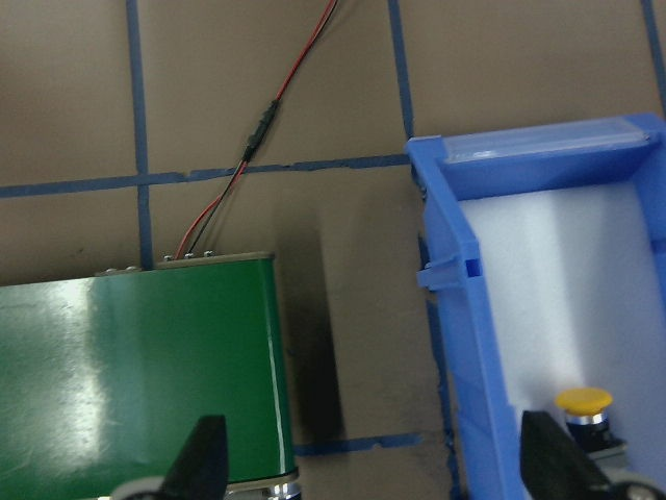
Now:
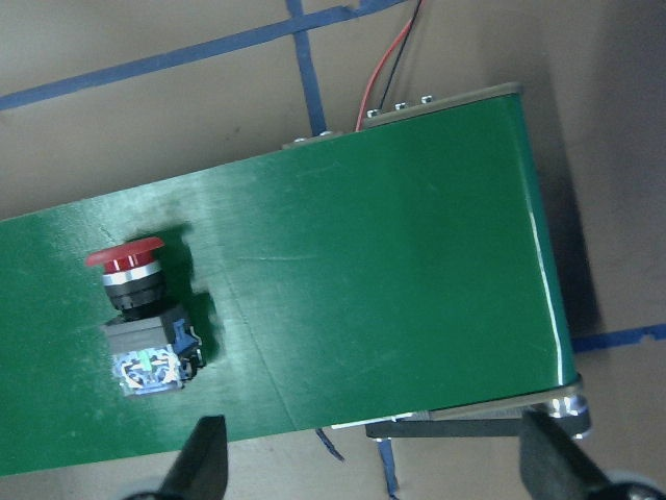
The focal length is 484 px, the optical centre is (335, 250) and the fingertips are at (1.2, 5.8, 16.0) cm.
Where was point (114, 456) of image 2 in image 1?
out of view
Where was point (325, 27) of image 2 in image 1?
[162, 185]
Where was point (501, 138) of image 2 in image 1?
[252, 288]
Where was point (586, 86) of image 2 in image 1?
[344, 253]
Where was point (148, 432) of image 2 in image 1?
out of view
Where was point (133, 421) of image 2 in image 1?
out of view
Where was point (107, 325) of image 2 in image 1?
out of view
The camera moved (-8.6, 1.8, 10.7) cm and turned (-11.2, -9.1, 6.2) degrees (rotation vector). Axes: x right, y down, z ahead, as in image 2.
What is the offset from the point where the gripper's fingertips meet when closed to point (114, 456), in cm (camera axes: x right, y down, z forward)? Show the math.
Same point in image 1: out of view, so can't triangulate
Depth ~ 28.0 cm
Right of the camera = (x - centre x) * depth / focal length = (114 - 335) * 28.0 / 484 = -12.8 cm
Down from the camera = (y - centre y) * depth / focal length = (456 - 250) * 28.0 / 484 = 11.9 cm
Offset = (right, down, depth) - fingertips = (-12.8, 11.9, 28.0) - (1.2, 5.8, 16.0) = (-14.0, 6.1, 12.0) cm
Between the fingers? no
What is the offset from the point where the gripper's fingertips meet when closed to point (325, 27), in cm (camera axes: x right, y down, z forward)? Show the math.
Same point in image 1: (162, 185)
Lens distortion: small
Without the rotation = (162, 185) rotated by (11.2, 9.1, -6.2) degrees = (228, 105)
Shift in x = 228 - 325 = -97 px
Pixels from centre = 228 - 335 = -107 px
Depth = (focal length * move right - pixels from centre * move ahead) / shift = (484 * (-8.6) - (-107) * 10.7) / (-97) = (-4162.4 - (-1144.9)) / (-97) = -3017.5 / (-97) = 31.1 cm
Right of the camera = (x - centre x) * depth / focal length = (325 - 335) * 31.1 / 484 = -0.6 cm
Down from the camera = (y - centre y) * depth / focal length = (27 - 250) * 31.1 / 484 = -14.3 cm
Offset = (right, down, depth) - fingertips = (-0.6, -14.3, 31.1) - (1.2, 5.8, 16.0) = (-1.8, -20.1, 15.1) cm
Between the fingers? no
